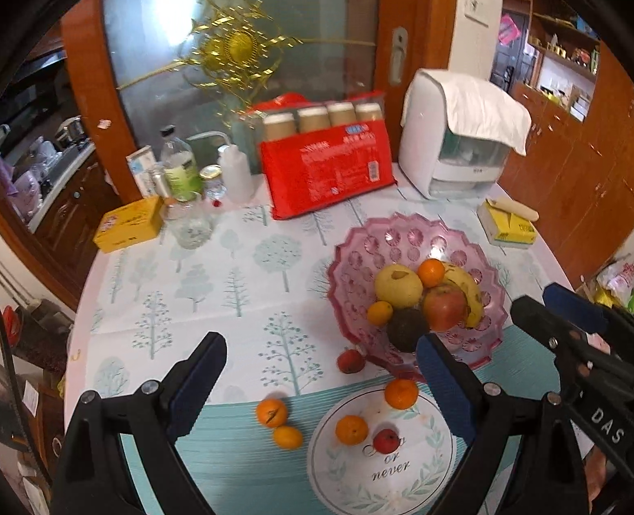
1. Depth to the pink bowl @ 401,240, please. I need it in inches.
About 16.2 inches from the camera.
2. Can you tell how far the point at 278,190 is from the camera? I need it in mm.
Close to 444 millimetres.
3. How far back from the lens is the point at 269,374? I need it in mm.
Approximately 313 millimetres.
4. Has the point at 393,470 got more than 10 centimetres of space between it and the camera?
Yes.
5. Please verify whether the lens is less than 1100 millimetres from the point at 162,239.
Yes.
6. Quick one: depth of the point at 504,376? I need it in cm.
28.7 centimetres from the camera.
